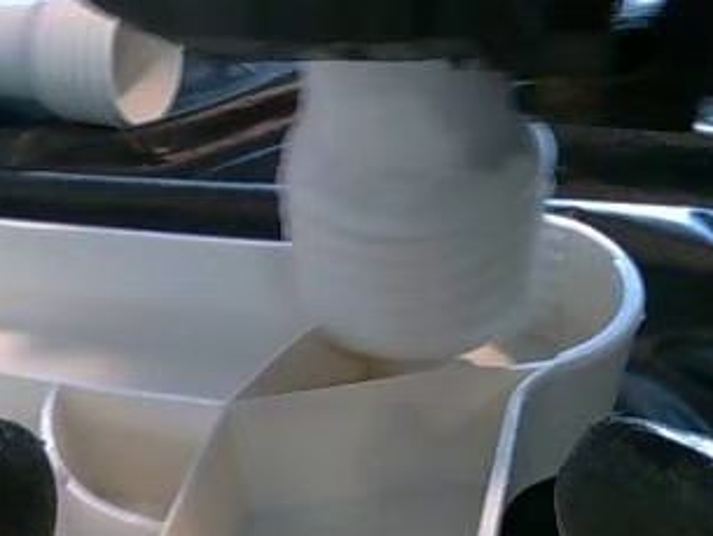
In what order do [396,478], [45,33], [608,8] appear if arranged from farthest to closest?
[45,33] > [396,478] > [608,8]

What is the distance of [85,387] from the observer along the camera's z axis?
176mm

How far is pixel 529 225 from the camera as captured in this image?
175 millimetres

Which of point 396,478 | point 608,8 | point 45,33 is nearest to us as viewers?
point 608,8

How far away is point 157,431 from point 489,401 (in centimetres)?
6.2

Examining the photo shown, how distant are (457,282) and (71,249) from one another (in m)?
0.097

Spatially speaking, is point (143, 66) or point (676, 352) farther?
point (143, 66)

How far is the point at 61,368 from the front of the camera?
0.224 m

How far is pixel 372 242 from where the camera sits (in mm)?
168

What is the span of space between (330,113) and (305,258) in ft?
0.101

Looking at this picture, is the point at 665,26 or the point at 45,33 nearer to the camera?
the point at 665,26

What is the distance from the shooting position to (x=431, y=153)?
0.157 meters

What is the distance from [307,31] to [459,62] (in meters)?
0.023

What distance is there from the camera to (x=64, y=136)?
324mm

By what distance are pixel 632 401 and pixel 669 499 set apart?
0.129 metres

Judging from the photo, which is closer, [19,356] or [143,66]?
[19,356]

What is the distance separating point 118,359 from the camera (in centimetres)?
22.7

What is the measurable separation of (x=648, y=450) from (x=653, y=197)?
0.195 meters

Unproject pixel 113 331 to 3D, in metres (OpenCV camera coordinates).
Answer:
(-0.059, 0.015, 0.226)

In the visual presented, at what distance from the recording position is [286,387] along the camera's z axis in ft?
0.620

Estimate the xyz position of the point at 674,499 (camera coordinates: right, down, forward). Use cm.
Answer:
(2.7, 2.0, 8.5)

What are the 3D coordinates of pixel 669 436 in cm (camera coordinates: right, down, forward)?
(2.9, 1.6, 9.3)

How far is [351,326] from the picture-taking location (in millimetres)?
181
